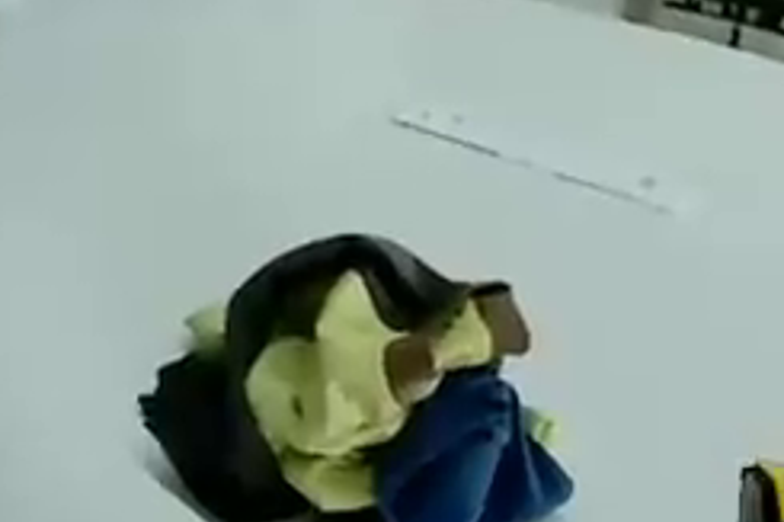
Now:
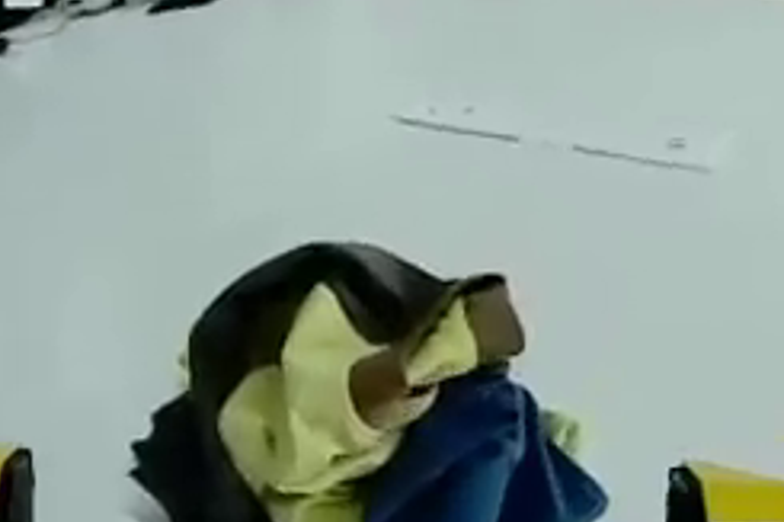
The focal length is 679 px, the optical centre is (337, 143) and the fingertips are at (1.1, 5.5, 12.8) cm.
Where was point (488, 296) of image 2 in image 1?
[496, 300]
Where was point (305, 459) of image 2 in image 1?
[336, 424]
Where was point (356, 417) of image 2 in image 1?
[388, 393]
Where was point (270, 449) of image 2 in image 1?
[296, 413]
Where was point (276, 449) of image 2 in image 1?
[303, 414]
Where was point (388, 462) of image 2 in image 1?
[397, 435]
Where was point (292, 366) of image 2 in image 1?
[327, 342]
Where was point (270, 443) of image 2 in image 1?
[296, 408]
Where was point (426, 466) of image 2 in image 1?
[432, 443]
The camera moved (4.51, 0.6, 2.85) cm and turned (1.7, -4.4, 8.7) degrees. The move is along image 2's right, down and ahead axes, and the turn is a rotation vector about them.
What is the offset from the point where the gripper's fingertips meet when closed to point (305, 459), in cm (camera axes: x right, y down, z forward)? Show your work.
Same point in image 1: (336, 424)
Lens distortion: significant, but it mostly cancels in the depth
Corrected for the turn = (336, 424) rotated by (-1.7, 4.4, -8.7) degrees = (433, 442)
Shift in x = 433 − 305 = 128 px
Pixels from centre = 433 − 337 = 96 px
Depth = (focal length × move right − pixels from centre × move ahead) ÷ shift = (679 × 4.51 − 96 × 2.85) ÷ 128 = (3062.29 − 273.6) ÷ 128 = 2788.69 ÷ 128 = 21.8 cm
Right of the camera ≈ -1.1 cm
Down from the camera ≈ 11.0 cm
Offset = (right, down, depth) − fingertips = (-1.1, 11.0, 21.8) − (1.1, 5.5, 12.8) = (-2.2, 5.5, 9.0) cm
Between the fingers? no
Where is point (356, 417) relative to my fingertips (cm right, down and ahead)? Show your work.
Same point in image 1: (388, 393)
Lens distortion: significant, but it mostly cancels in the depth
Corrected for the turn = (388, 393) rotated by (-1.7, 4.4, -8.7) degrees = (481, 404)
Shift in x = 481 − 356 = 125 px
Pixels from centre = 481 − 337 = 144 px
Depth = (focal length × move right − pixels from centre × move ahead) ÷ shift = (679 × 4.51 − 144 × 2.85) ÷ 125 = (3062.29 − 410.4) ÷ 125 = 2651.89 ÷ 125 = 21.2 cm
Right of the camera ≈ 0.6 cm
Down from the camera ≈ 9.1 cm
Offset = (right, down, depth) − fingertips = (0.6, 9.1, 21.2) − (1.1, 5.5, 12.8) = (-0.5, 3.6, 8.4) cm
Between the fingers? no
